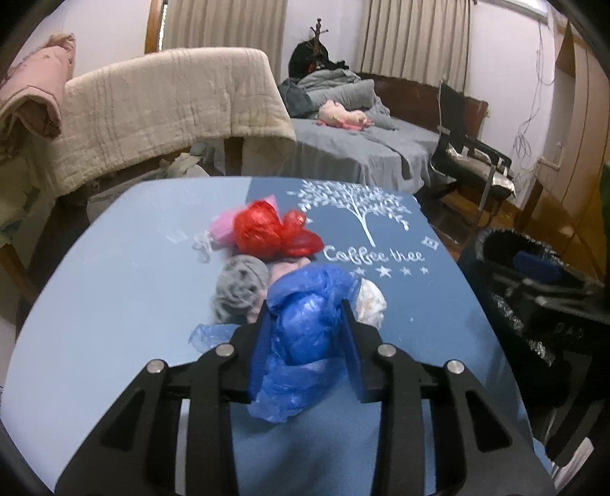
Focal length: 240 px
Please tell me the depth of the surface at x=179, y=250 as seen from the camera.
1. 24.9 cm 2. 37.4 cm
1
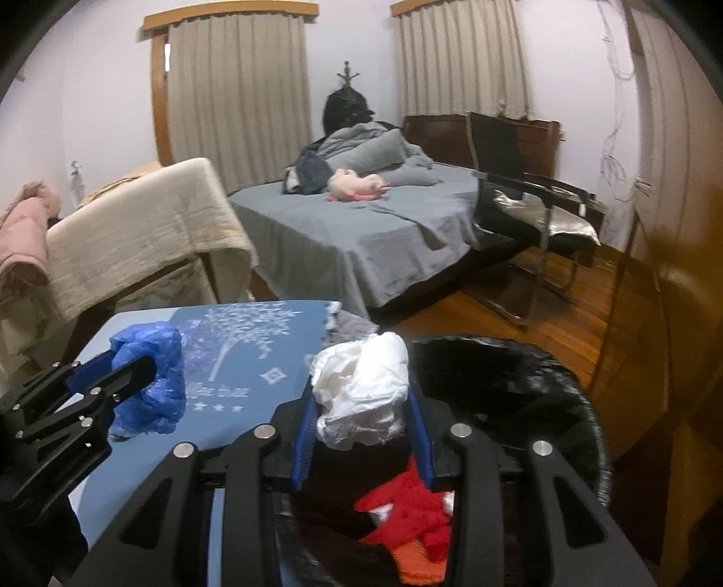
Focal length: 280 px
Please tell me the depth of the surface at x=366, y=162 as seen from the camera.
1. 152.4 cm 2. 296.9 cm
1
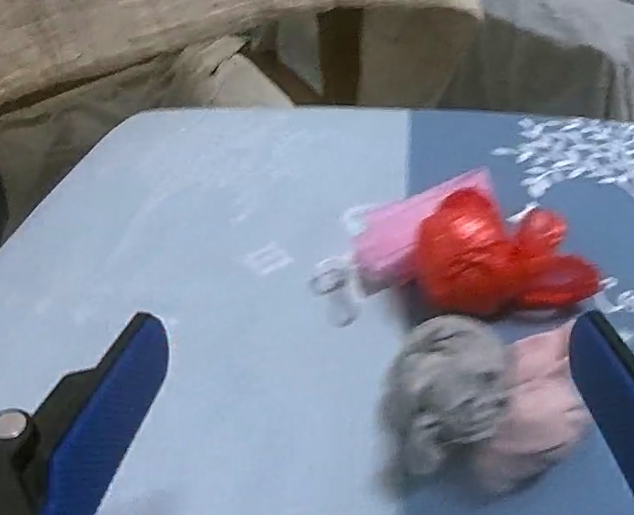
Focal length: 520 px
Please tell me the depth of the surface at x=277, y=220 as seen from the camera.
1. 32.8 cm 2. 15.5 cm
1
